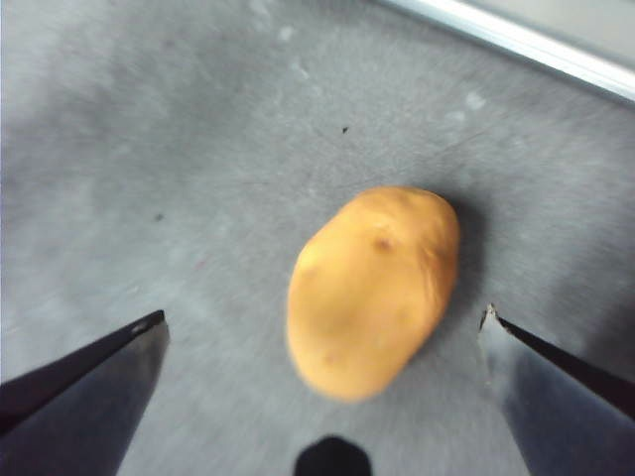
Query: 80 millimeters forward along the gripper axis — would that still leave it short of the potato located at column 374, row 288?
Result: No.
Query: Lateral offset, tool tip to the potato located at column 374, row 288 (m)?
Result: I need to move sideways to line up with the potato located at column 374, row 288, and the move is 0.019 meters to the right.
